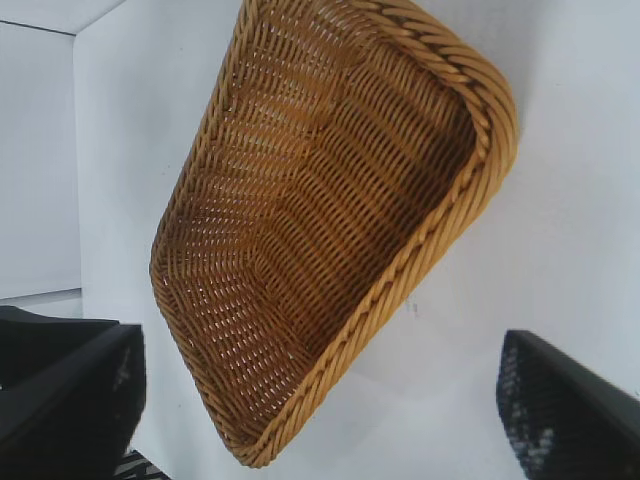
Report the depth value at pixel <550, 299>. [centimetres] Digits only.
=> 25.1
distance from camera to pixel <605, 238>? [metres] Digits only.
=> 0.233
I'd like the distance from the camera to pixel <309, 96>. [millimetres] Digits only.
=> 331
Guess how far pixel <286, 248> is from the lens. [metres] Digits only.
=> 0.378
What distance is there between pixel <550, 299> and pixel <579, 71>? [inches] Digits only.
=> 4.3
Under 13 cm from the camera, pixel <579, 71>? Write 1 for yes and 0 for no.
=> 0
